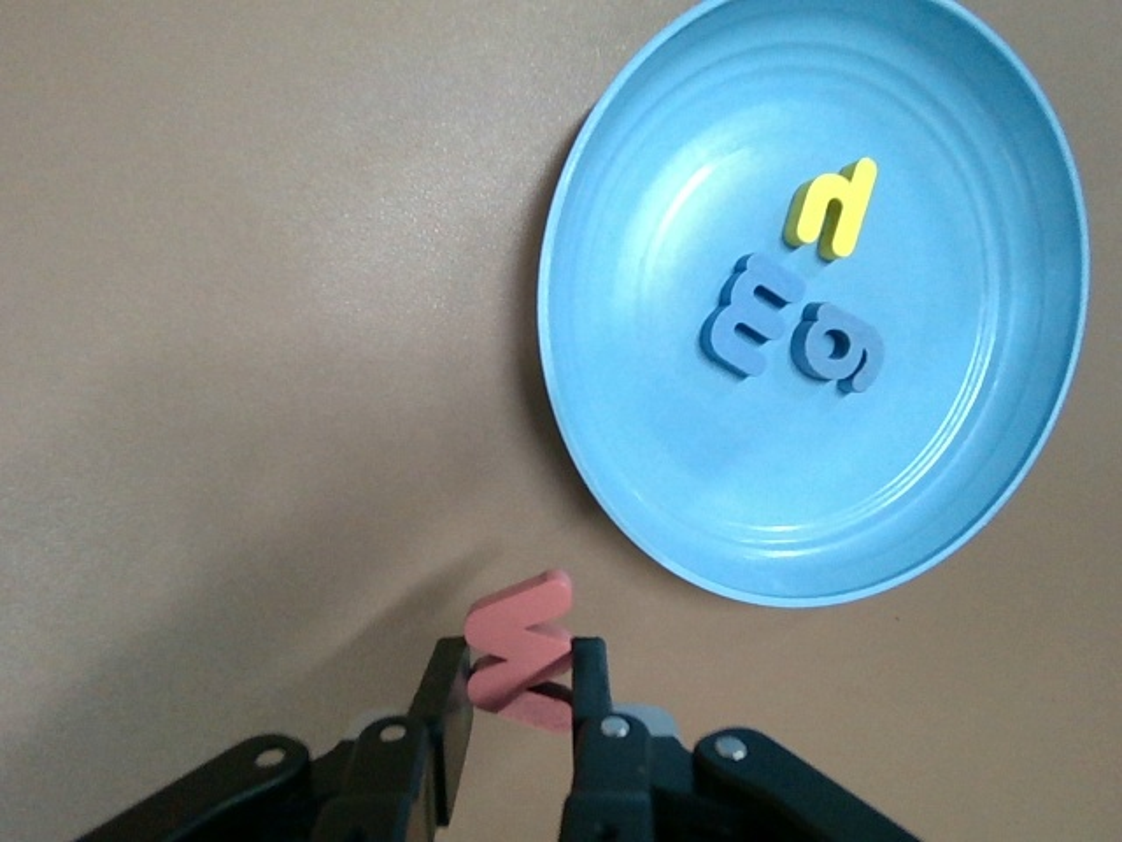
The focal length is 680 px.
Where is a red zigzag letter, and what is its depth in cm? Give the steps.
Pixel: (528, 649)
Edges: (518, 585), (518, 720)
Apparent span = 720 - 585 = 135 px
True span ≈ 3.1 cm
Depth = focal length · true span / apparent span = 680 · 3.1 / 135 = 15.6 cm
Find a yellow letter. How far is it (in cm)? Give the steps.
Pixel: (831, 202)
Edges: (796, 191), (864, 214)
Apparent span = √((864 - 796)² + (214 - 191)²) = 72 px
True span ≈ 2.5 cm
Depth = focal length · true span / apparent span = 680 · 2.5 / 72 = 23.6 cm
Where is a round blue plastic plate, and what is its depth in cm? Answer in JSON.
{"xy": [777, 486], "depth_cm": 24.0}
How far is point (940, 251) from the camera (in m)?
0.24
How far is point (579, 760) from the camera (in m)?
0.11
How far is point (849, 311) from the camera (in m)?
0.24
